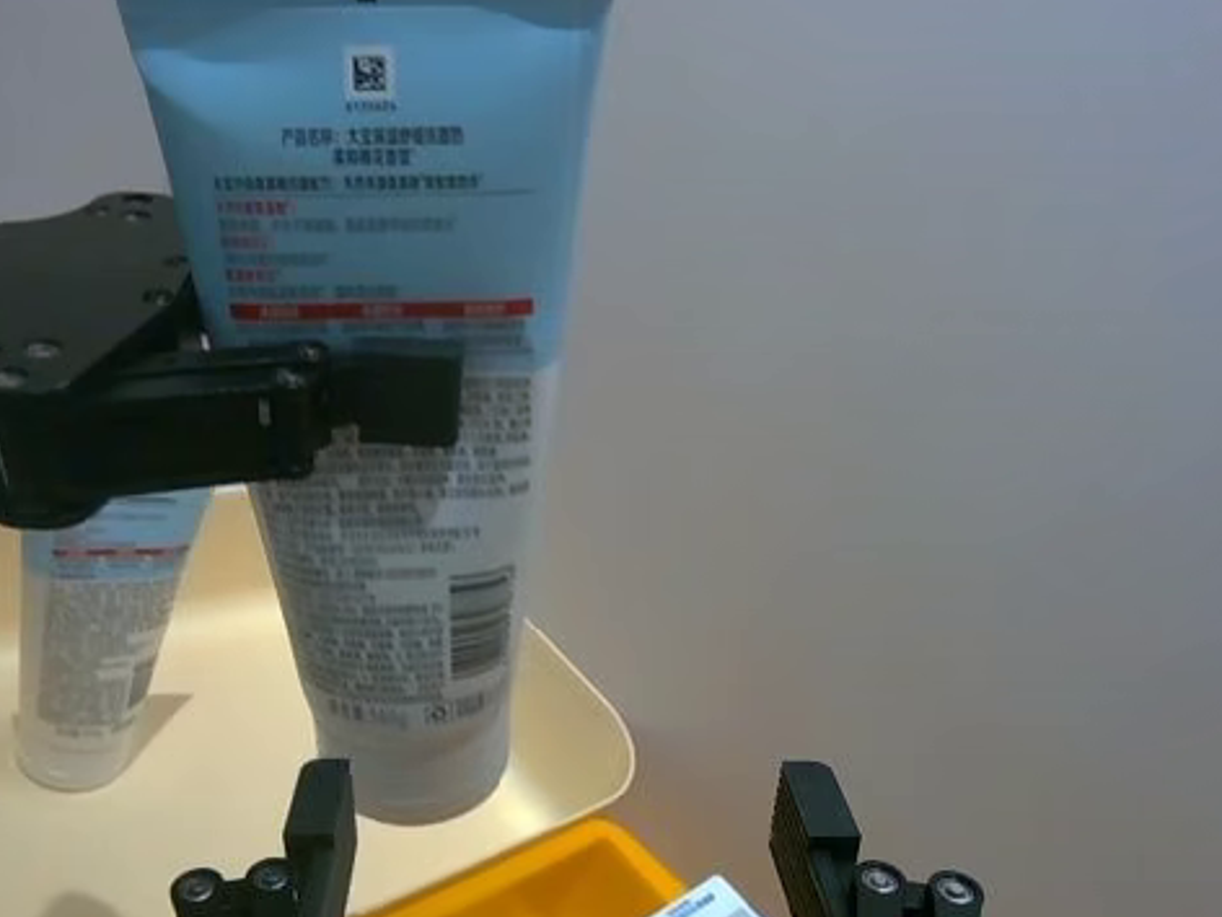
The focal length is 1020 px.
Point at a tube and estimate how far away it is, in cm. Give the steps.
Position in the image: (99, 581)
Edge pixels: (23, 608), (159, 647)
Size in pixels = √((159 − 23)² + (647 − 608)²) = 141 px
Real size ≈ 5.5 cm
Distance from the camera = focal length × real size / size in pixels = 1020 × 5.5 / 141 = 39.8 cm
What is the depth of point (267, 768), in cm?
49.7
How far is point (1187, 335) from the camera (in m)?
0.306
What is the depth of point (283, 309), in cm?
16.5
